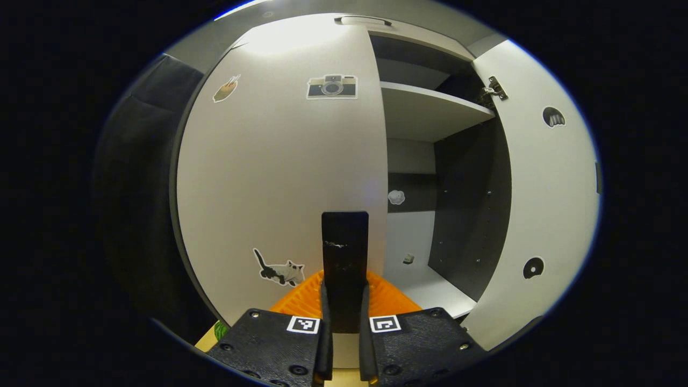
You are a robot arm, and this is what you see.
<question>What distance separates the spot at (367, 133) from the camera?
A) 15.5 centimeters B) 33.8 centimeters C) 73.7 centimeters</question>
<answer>A</answer>
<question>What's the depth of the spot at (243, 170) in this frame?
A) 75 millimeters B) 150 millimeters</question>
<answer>B</answer>
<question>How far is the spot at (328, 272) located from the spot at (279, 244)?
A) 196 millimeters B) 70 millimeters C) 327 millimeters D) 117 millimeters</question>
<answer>B</answer>
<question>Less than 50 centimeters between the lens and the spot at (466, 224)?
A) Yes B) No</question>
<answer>A</answer>
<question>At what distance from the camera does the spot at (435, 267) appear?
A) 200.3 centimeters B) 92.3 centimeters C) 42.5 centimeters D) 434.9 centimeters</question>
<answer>C</answer>
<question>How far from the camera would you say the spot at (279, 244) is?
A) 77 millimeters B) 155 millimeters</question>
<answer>B</answer>
